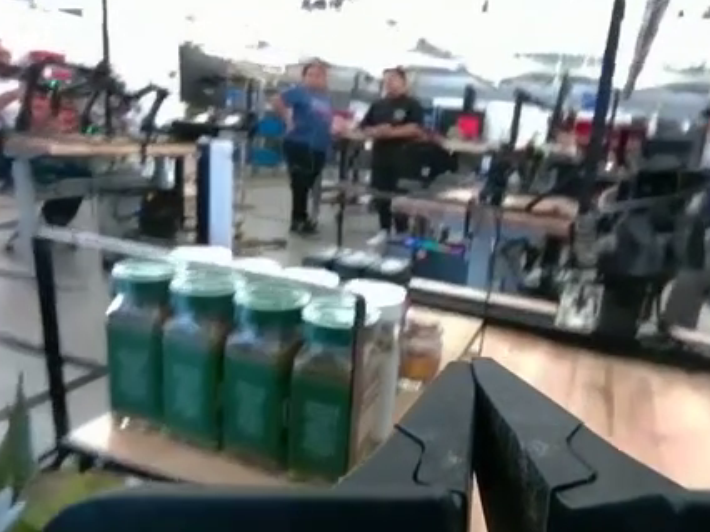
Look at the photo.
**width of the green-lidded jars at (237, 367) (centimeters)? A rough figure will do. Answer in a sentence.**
Measured across, the green-lidded jars at (237, 367) comes to 4 centimeters.

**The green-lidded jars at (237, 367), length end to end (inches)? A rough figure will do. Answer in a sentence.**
The object referred to as the green-lidded jars at (237, 367) is roughly 4 inches long.

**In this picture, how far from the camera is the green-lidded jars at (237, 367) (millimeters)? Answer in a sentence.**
In this image, the depth of the green-lidded jars at (237, 367) is roughly 299 millimeters.

